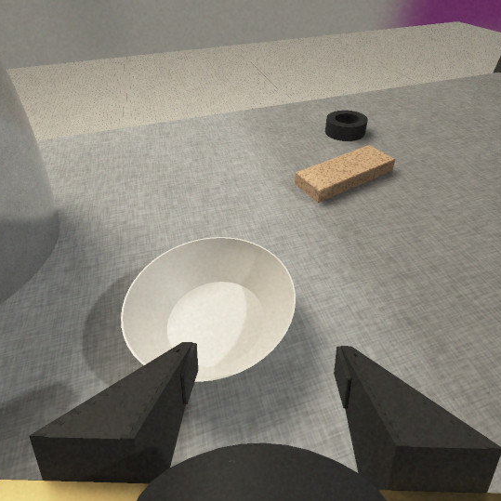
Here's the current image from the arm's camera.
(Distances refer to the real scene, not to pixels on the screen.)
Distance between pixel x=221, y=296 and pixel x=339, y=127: 28.7 centimeters
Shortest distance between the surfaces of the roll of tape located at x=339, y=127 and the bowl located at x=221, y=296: 25.1 centimeters
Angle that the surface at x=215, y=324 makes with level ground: 0 degrees
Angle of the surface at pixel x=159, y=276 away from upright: 33 degrees
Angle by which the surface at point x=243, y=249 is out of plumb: 30 degrees
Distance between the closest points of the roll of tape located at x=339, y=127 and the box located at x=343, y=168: 4.2 centimeters
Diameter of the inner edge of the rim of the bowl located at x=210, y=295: 10.7 centimeters
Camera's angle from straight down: 45 degrees
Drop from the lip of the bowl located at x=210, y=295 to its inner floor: 2.8 centimeters
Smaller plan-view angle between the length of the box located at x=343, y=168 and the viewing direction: 63 degrees
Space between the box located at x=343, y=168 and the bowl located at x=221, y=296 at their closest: 11.2 centimeters
